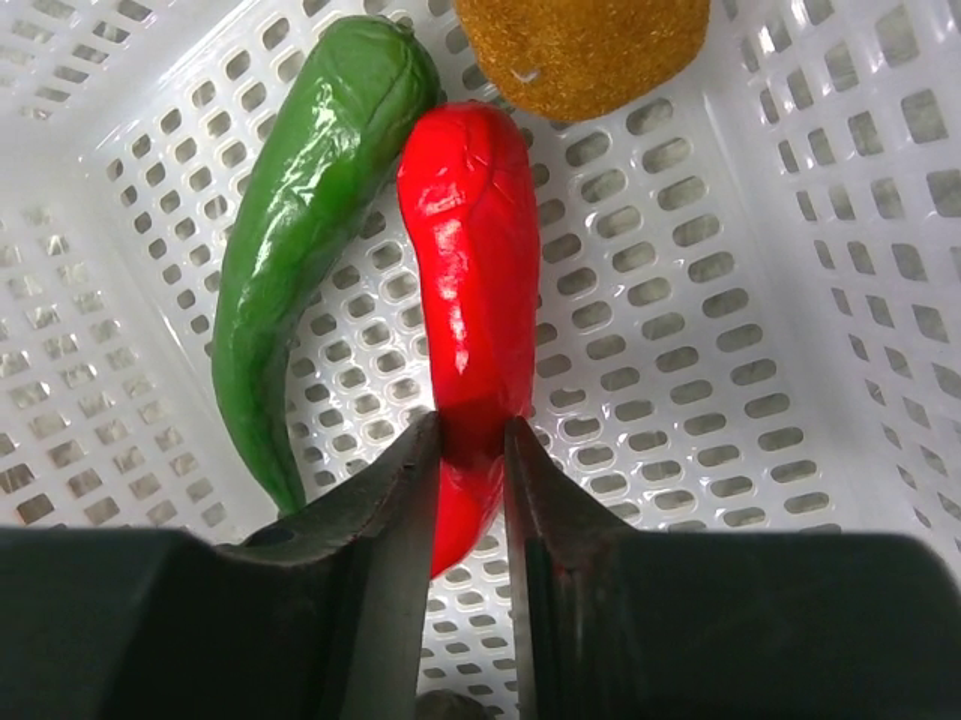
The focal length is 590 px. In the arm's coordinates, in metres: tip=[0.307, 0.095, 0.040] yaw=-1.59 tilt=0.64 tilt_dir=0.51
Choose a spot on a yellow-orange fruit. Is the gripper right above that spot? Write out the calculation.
Yellow-orange fruit: pixel (568, 60)
Going straight down, the gripper lands at: (470, 429)
Offset right in the picture ~ 0.028 m
Offset up in the picture ~ 0.081 m
Picture right, in the arm's axes = (cos(yaw), sin(yaw)) = (cos(-1.59), sin(-1.59)) = (-0.019, -1.000)
Picture up, in the arm's axes = (-sin(yaw), cos(yaw)) = (1.000, -0.019)
Move = offset right * picture right + offset up * picture up = 0.028 * (-0.019, -1.000) + 0.081 * (1.000, -0.019) = (0.080, -0.030) m
Goal = tip + move = (0.307, 0.095) + (0.080, -0.030) = (0.387, 0.065) m
Distance to move = sqrt(0.080**2 + (-0.030)**2) = 0.085 m
Lined up (within 0.02 m)? 0.085 >= 0.02, so no
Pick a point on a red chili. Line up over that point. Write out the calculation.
Red chili: pixel (466, 186)
Going straight down, the gripper lands at: (470, 429)
Offset right in the picture ~ 0.004 m
Offset up in the picture ~ 0.060 m
Picture right, in the arm's axes = (cos(yaw), sin(yaw)) = (cos(-1.59), sin(-1.59)) = (-0.019, -1.000)
Picture up, in the arm's axes = (-sin(yaw), cos(yaw)) = (1.000, -0.019)
Move = offset right * picture right + offset up * picture up = 0.004 * (-0.019, -1.000) + 0.060 * (1.000, -0.019) = (0.060, -0.005) m
Goal = tip + move = (0.307, 0.095) + (0.060, -0.005) = (0.367, 0.090) m
Distance to move = sqrt(0.060**2 + (-0.005)**2) = 0.060 m
Already lined up (within 0.02 m)? 0.060 >= 0.02, so no
